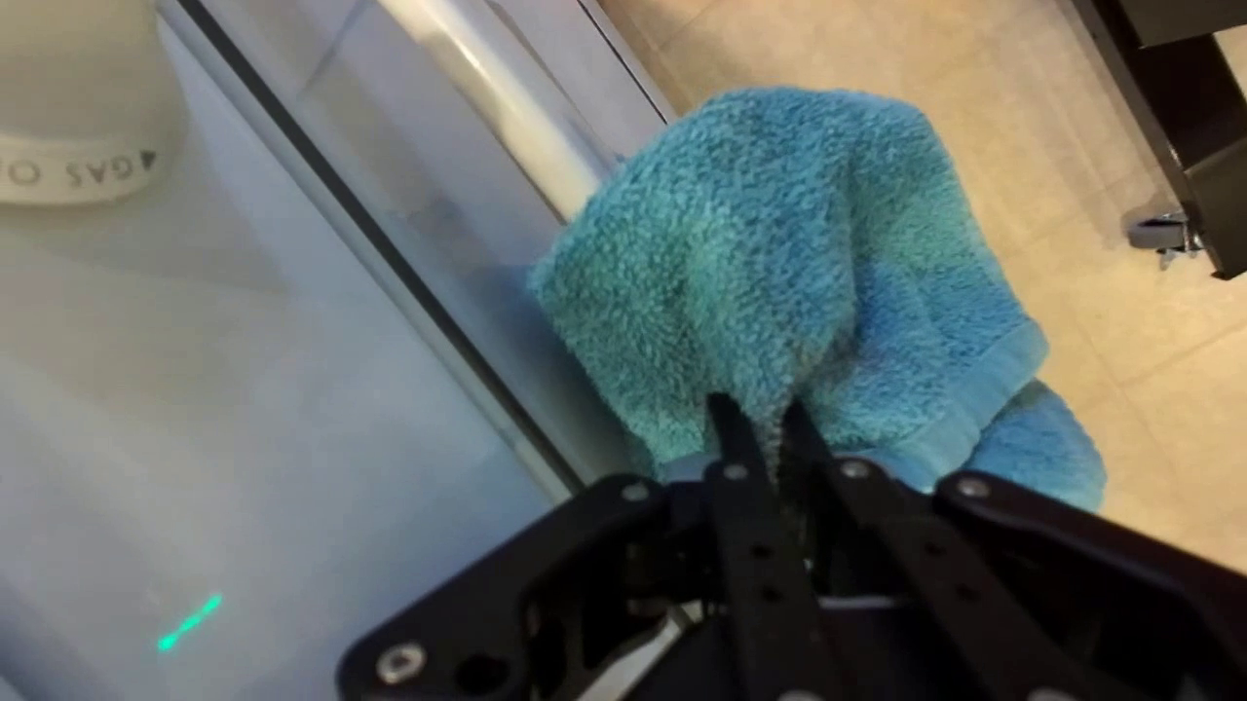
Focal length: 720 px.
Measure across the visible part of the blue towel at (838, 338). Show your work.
Physical size ≈ 10.4 cm
Edges: (641, 443), (993, 257)
Size in pixels = sqrt((993 - 641)^2 + (443 - 257)^2) = 398 px
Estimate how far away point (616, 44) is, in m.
0.686
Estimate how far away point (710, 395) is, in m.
0.159
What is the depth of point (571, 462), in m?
0.187
